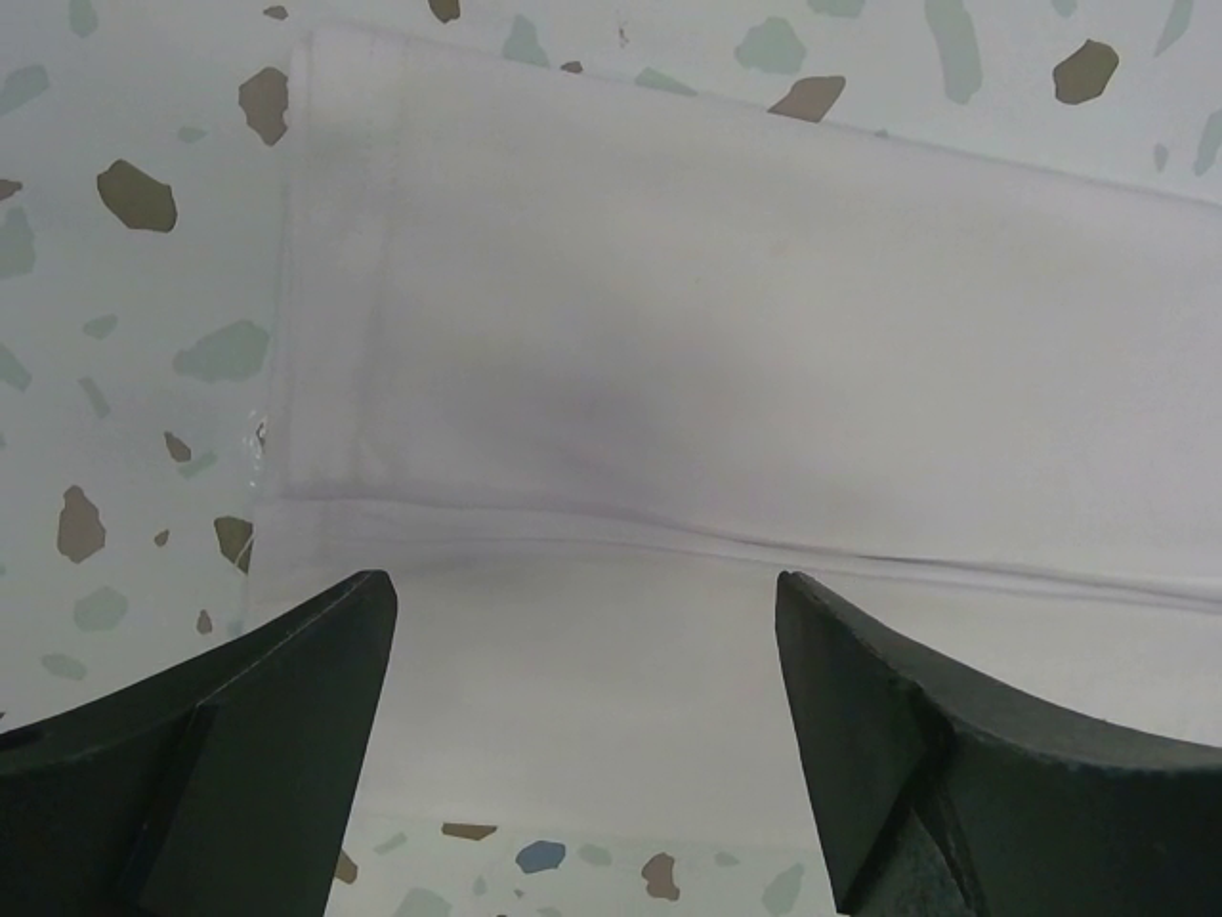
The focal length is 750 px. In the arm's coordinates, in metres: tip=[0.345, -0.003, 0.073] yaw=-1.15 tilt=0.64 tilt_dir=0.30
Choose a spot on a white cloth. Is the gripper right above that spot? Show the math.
White cloth: at (631, 352)
Spot straight below the gripper: (570, 505)
Error right in the picture ≈ 0.016 m
Error up in the picture ≈ 0.043 m
Picture right, in the arm's axes = (cos(yaw), sin(yaw)) = (cos(-1.15), sin(-1.15)) = (0.408, -0.913)
Picture up, in the arm's axes = (-sin(yaw), cos(yaw)) = (0.913, 0.408)
Move = error right * picture right + error up * picture up = 0.016 * (0.408, -0.913) + 0.043 * (0.913, 0.408) = (0.046, 0.003) m
Goal = tip + move = (0.345, -0.003) + (0.046, 0.003) = (0.391, 0.000) m
Length of the move = sqrt(0.046^2 + 0.003^2) = 0.046 m
Lined up (within 0.02 m)? 0.046 >= 0.02, so no
